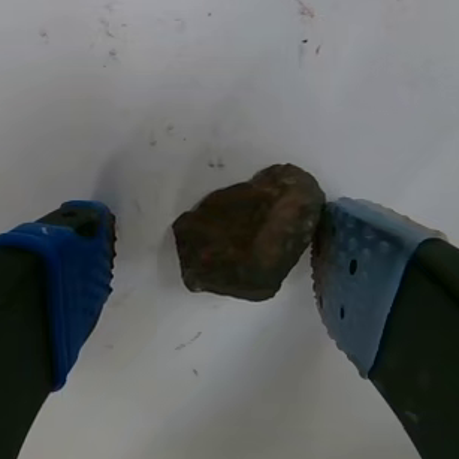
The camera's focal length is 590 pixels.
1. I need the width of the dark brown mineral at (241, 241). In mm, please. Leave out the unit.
29
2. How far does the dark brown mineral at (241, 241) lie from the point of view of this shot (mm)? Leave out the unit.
107
